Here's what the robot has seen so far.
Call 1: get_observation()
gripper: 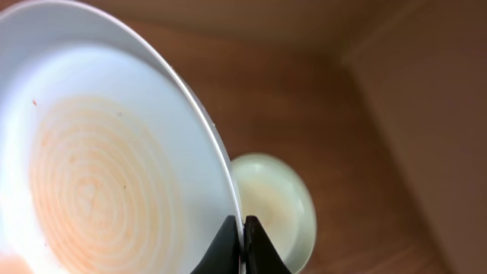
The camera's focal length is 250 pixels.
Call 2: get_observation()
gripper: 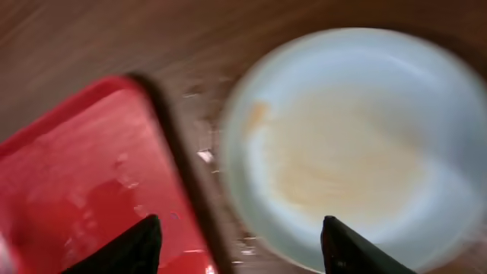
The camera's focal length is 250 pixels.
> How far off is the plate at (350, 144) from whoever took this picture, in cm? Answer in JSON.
{"value_cm": 19.9}
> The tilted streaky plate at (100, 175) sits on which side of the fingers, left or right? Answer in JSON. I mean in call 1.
{"value": "left"}
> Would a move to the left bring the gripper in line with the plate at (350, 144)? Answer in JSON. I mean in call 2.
{"value": false}
